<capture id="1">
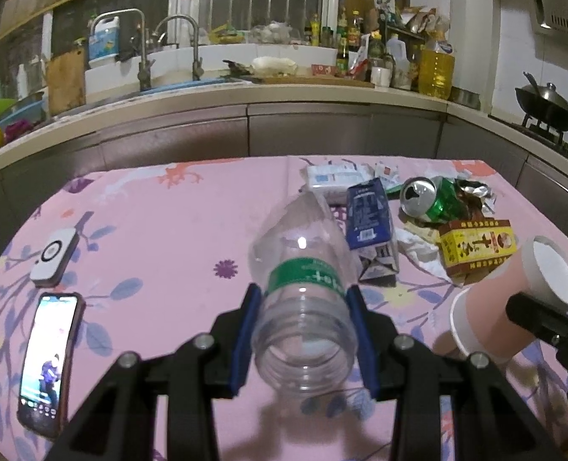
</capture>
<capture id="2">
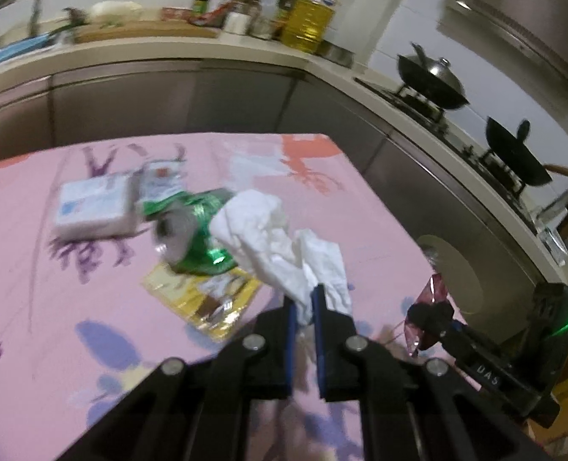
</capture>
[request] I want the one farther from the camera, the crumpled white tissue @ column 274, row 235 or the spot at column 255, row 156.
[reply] Between the crumpled white tissue @ column 274, row 235 and the spot at column 255, row 156, the one lying at greater depth is the spot at column 255, row 156.
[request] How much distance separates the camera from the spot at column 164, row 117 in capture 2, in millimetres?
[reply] The estimated depth of the spot at column 164, row 117 in capture 2 from the camera is 577 millimeters.
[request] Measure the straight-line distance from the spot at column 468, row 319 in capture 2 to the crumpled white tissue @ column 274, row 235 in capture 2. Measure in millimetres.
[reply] The distance of the spot at column 468, row 319 in capture 2 from the crumpled white tissue @ column 274, row 235 in capture 2 is about 842 millimeters.
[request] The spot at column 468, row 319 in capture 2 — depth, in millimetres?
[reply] The estimated depth of the spot at column 468, row 319 in capture 2 from the camera is 647 millimeters.
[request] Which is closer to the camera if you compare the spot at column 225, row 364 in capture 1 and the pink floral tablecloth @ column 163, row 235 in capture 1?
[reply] Looking at the spot at column 225, row 364 in capture 1 and the pink floral tablecloth @ column 163, row 235 in capture 1, what sits nearer the lens is the spot at column 225, row 364 in capture 1.
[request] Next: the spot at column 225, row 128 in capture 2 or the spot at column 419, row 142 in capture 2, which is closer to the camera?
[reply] The nearer to the camera, of the spot at column 225, row 128 in capture 2 and the spot at column 419, row 142 in capture 2, is the spot at column 419, row 142 in capture 2.
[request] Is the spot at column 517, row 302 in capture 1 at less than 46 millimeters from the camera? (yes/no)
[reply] No.
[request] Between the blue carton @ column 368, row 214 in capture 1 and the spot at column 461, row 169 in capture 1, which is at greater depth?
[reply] Comparing the blue carton @ column 368, row 214 in capture 1 with the spot at column 461, row 169 in capture 1, the object at greater depth is the spot at column 461, row 169 in capture 1.
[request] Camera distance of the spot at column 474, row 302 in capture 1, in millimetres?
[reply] The image puts the spot at column 474, row 302 in capture 1 at a depth of 135 millimeters.
